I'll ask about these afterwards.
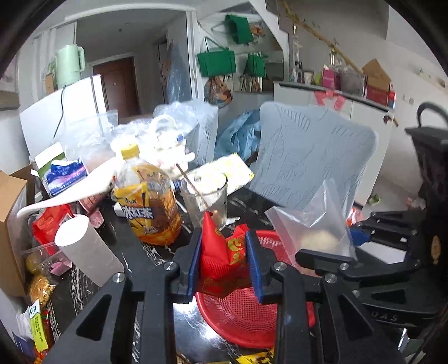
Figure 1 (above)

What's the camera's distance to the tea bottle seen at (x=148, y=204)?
About 24.9 cm.
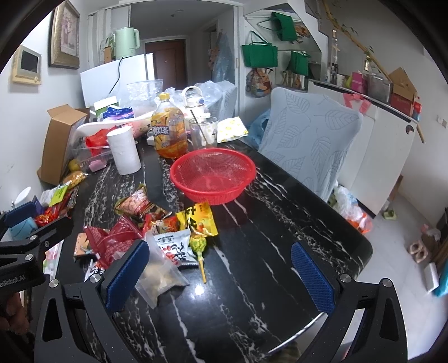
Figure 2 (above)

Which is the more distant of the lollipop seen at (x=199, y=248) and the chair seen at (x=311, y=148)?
The chair.
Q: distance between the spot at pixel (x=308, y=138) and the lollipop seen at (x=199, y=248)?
About 59.0 cm.
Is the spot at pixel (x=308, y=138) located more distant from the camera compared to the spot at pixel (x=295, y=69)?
No.
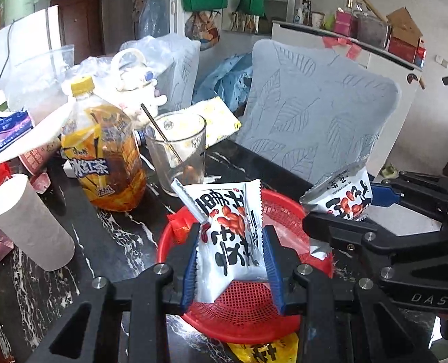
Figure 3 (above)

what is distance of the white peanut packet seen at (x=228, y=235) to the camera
About 9.7 cm.
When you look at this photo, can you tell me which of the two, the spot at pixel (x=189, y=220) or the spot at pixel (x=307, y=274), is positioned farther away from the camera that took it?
The spot at pixel (x=189, y=220).
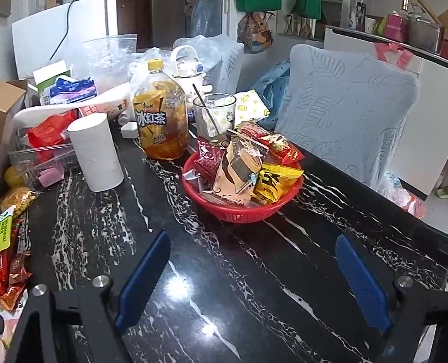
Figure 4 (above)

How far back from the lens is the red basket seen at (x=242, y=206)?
About 30.3 cm.
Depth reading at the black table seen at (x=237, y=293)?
About 25.9 cm.
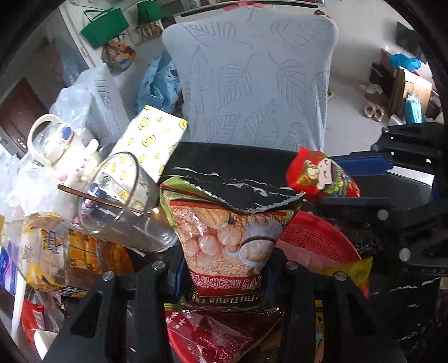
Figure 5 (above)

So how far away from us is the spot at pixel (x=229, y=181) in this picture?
About 23.6 cm.
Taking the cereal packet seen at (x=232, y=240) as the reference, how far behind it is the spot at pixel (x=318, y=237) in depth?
About 6.2 cm.
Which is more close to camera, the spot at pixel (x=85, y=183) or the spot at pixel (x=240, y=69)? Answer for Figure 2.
The spot at pixel (x=85, y=183).
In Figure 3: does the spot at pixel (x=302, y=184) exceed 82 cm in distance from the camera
No.
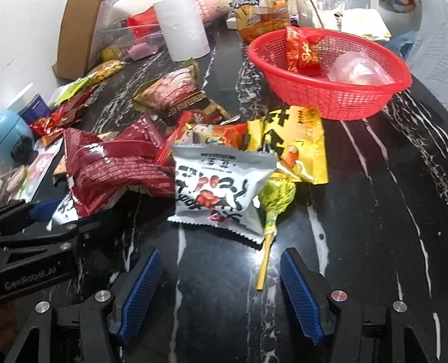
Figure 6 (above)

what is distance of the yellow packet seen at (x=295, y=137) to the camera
About 15.2 cm.
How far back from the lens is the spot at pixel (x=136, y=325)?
About 7.0 cm.
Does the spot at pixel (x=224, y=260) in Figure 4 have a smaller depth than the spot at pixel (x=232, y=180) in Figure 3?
Yes.
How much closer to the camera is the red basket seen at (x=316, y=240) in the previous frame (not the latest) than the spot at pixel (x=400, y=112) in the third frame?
86.2 cm.
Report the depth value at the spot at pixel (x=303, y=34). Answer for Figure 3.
About 115.1 cm.
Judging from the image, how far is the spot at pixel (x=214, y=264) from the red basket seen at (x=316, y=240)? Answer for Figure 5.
About 10.8 cm.
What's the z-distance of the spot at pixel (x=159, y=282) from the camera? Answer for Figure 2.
About 19.2 cm.
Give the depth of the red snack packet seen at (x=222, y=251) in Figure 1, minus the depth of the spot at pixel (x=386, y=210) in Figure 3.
-110.7 cm.
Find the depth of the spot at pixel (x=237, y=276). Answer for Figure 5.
About 6.7 cm.
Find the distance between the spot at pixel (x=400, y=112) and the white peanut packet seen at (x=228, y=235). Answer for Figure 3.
About 158.1 cm.
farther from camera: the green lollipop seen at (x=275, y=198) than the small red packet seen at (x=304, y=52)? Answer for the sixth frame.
No.
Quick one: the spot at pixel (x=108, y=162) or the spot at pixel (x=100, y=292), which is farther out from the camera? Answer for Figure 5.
The spot at pixel (x=108, y=162).
